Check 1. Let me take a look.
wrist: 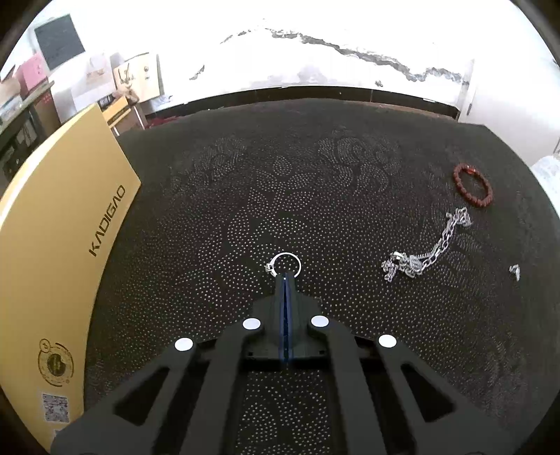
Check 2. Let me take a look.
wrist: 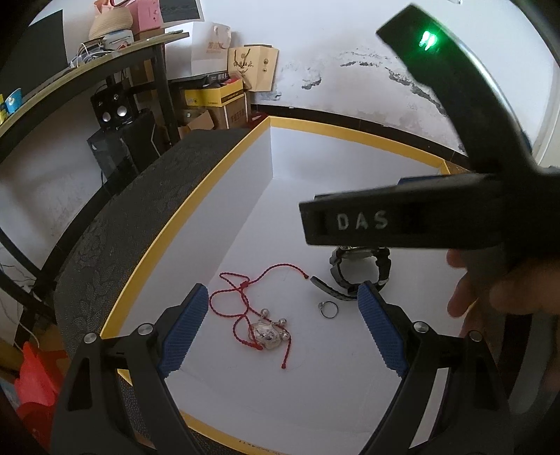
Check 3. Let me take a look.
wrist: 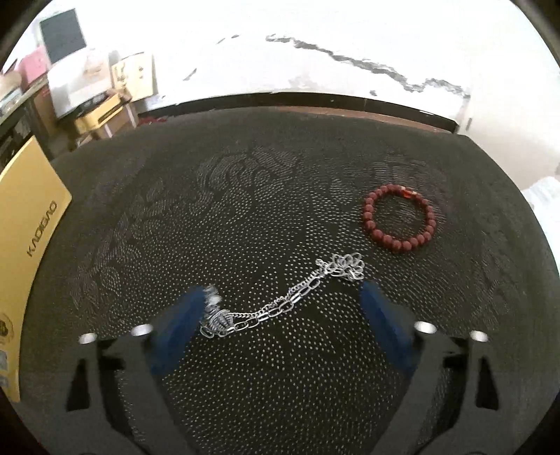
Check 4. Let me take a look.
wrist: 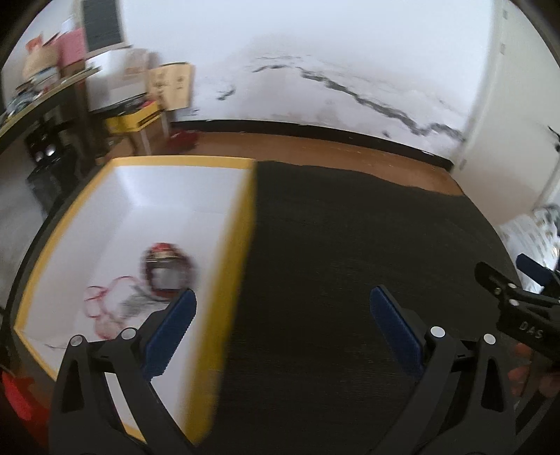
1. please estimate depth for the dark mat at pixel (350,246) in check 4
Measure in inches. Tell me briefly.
Roughly 12.7 inches from the viewpoint.
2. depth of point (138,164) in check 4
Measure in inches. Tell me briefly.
Maybe 10.6 inches.
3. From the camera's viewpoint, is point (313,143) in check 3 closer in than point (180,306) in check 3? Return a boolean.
false
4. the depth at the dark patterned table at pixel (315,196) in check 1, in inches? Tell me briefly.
It's about 6.6 inches away.
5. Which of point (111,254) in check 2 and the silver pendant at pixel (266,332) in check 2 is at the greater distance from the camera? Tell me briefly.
Point (111,254) in check 2 is the more distant one.
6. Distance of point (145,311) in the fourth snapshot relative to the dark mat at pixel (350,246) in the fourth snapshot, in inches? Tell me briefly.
It's about 12.3 inches.
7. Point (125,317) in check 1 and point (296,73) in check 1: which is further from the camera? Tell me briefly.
Point (296,73) in check 1 is the more distant one.
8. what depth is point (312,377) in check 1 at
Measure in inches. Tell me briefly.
About 3.7 inches from the camera.
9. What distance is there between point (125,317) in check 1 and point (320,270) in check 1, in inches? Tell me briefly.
About 5.7 inches.
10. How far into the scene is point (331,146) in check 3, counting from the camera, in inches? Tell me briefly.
8.1 inches.
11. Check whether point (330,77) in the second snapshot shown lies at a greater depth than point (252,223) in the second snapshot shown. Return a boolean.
true
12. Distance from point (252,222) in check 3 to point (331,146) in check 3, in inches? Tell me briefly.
approx 4.8 inches
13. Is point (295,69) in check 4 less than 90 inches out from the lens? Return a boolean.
true
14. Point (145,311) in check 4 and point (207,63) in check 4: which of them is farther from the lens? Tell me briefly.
point (207,63) in check 4
